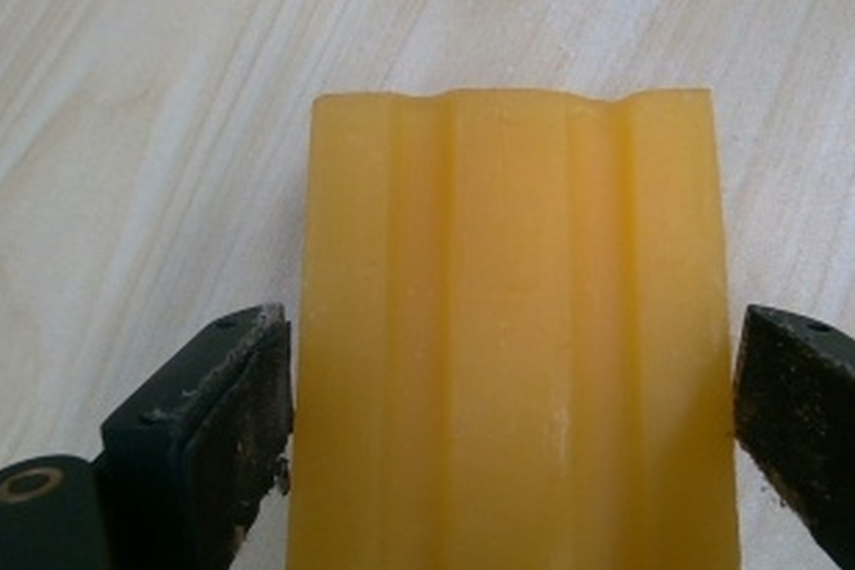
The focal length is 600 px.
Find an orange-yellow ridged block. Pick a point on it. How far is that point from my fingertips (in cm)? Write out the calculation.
Where the fingertips would meet: pixel (510, 341), depth ~ 11.4 cm
Orange-yellow ridged block: pixel (513, 485), depth ~ 9.5 cm
Ahead = object depth - fingertip depth = 9.5 - 11.4 = -1.9 cm
Right of the fingertips ~ -0.1 cm
Down from the fingertips ~ 2.1 cm
Straight-line distance = sqrt(ahead**2 + right**2 + down**2) = sqrt((-1.9)**2 + (-0.1)**2 + 2.1**2) = 2.8 cm
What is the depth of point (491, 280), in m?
0.10
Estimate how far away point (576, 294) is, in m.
0.10
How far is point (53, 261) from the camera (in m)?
0.14
